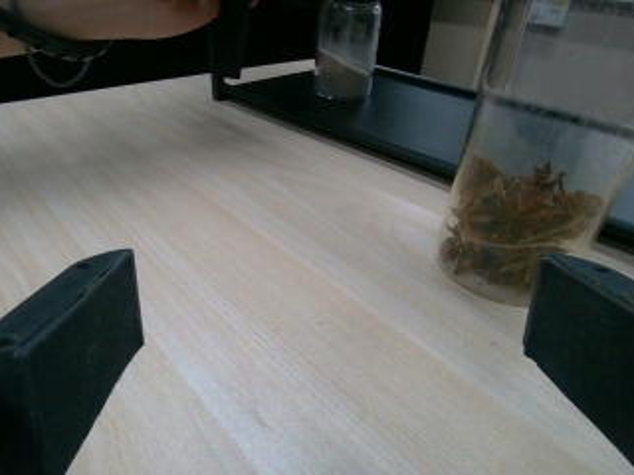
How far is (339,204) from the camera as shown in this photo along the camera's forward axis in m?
0.270

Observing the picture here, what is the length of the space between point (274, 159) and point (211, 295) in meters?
0.156

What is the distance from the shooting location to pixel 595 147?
0.164 metres

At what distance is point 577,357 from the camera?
8.5 centimetres

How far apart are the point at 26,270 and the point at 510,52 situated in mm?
231

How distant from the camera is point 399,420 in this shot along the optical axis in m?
0.148

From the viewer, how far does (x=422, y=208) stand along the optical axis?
10.80 inches

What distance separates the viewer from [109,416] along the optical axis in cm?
13.9

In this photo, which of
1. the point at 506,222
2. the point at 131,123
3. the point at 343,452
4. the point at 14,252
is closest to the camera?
the point at 343,452

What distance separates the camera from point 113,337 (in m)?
0.079

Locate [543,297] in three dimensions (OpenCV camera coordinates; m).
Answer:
(0.048, 0.013, 0.094)

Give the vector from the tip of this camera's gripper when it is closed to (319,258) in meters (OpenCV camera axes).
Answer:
(-0.001, 0.004, 0.110)

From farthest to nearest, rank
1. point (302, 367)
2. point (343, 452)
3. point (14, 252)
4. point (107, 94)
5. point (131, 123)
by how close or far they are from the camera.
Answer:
point (107, 94) → point (131, 123) → point (14, 252) → point (302, 367) → point (343, 452)

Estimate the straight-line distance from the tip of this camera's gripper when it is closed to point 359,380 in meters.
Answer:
0.068

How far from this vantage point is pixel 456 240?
207mm

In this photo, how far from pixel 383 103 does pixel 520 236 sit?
28.0 centimetres

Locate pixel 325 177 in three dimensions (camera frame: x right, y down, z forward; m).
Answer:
(0.006, -0.042, 0.303)

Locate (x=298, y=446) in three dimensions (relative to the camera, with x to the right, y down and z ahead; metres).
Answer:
(-0.006, 0.067, 0.137)

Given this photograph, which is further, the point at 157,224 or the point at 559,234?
the point at 157,224

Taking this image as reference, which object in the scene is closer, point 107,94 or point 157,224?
point 157,224

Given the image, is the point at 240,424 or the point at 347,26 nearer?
the point at 240,424

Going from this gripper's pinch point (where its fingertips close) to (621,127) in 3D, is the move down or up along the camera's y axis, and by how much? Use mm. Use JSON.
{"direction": "up", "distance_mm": 46}

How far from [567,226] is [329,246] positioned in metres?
0.109

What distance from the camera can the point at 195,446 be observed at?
13.4 centimetres

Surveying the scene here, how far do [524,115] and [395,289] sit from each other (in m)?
0.091

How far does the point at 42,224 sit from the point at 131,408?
0.141 m

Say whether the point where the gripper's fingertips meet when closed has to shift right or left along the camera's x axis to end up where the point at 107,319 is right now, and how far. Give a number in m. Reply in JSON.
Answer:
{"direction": "left", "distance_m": 0.040}
